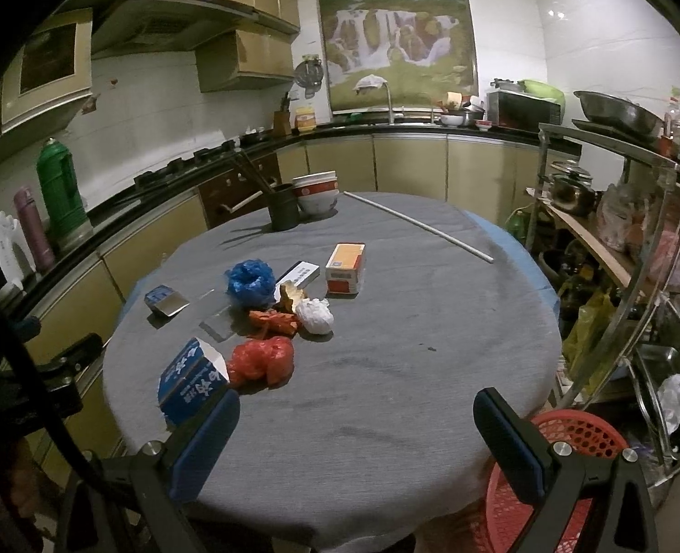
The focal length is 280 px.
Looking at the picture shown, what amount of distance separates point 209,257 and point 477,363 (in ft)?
1.958

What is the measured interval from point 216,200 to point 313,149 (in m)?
0.887

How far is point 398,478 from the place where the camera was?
0.194 meters

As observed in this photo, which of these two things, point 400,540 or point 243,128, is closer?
point 400,540

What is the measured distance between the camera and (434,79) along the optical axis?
162.5cm

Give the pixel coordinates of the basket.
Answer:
[574, 440]

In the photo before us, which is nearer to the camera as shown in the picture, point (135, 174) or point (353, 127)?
point (135, 174)

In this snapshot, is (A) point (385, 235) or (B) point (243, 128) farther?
(B) point (243, 128)

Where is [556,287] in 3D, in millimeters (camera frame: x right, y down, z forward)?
(756, 20, 776)

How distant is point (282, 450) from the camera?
230 mm

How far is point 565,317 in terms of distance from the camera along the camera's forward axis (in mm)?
708

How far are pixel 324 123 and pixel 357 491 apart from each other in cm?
230.0

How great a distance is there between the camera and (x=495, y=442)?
76 millimetres

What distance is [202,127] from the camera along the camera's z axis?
1451mm

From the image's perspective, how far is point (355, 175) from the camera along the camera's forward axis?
1.643m

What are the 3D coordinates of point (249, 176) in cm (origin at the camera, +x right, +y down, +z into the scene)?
(-22.0, -24.4, 62.9)

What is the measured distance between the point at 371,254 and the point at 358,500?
41.5cm

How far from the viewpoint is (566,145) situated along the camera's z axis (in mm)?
1143
